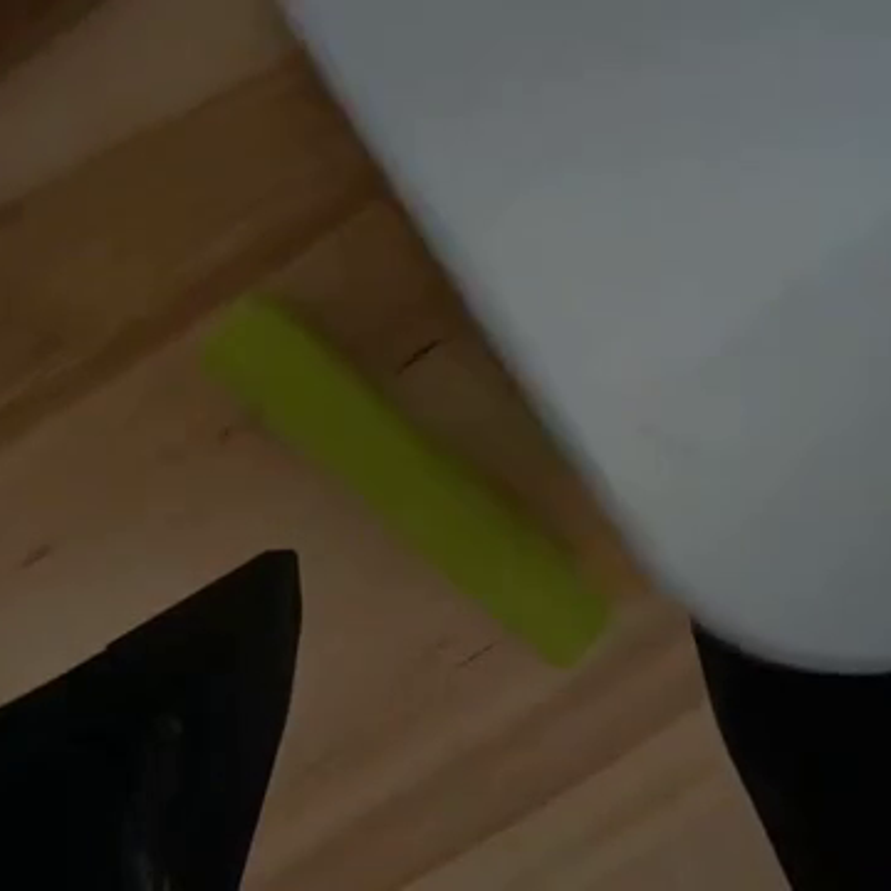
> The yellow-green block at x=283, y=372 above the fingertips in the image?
yes
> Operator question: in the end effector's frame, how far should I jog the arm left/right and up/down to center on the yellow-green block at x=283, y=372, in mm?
36 mm left, 21 mm up
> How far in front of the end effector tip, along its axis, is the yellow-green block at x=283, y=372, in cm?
4.1 cm
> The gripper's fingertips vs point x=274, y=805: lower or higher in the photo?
higher
